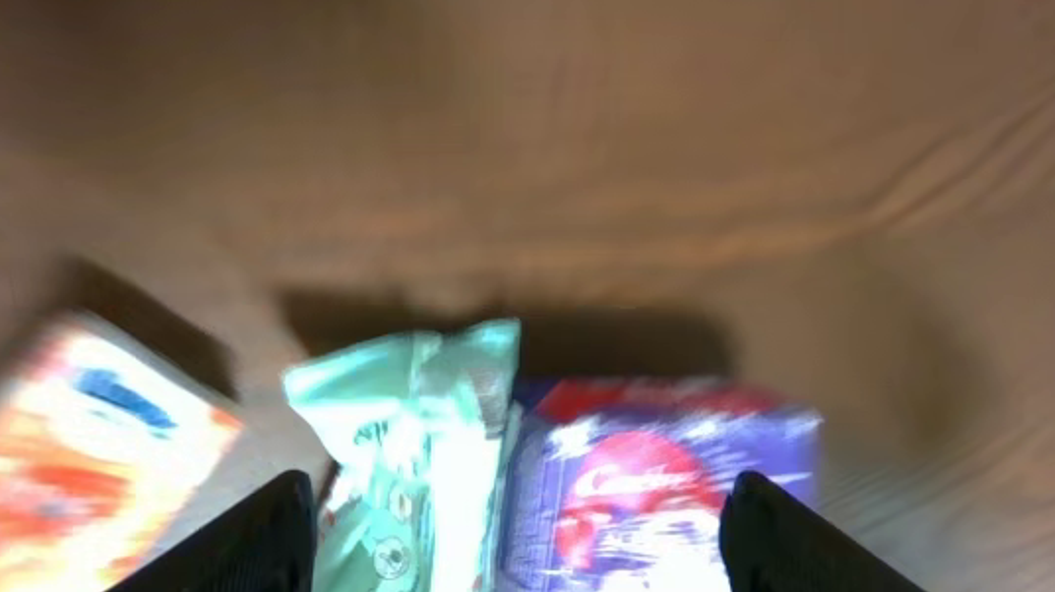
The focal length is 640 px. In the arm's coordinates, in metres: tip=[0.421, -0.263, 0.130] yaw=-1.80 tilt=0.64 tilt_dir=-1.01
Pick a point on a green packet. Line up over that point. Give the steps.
Green packet: pixel (402, 398)
Going straight down, the gripper lands at: (357, 393)
Error right in the picture: about 0.013 m
Error up in the picture: about -0.002 m
Picture right, in the arm's axes = (cos(yaw), sin(yaw)) = (cos(-1.80), sin(-1.80)) = (-0.227, -0.974)
Picture up, in the arm's axes = (-sin(yaw), cos(yaw)) = (0.974, -0.227)
Move = error right * picture right + error up * picture up = 0.013 * (-0.227, -0.974) + (-0.002) * (0.974, -0.227) = (-0.005, -0.012) m
New position = tip + move = (0.421, -0.263) + (-0.005, -0.012) = (0.416, -0.275) m
Length of the move = sqrt((-0.005)^2 + (-0.012)^2) = 0.013 m
Lined up before moving (within 0.02 m)? 0.013 < 0.02, so yes
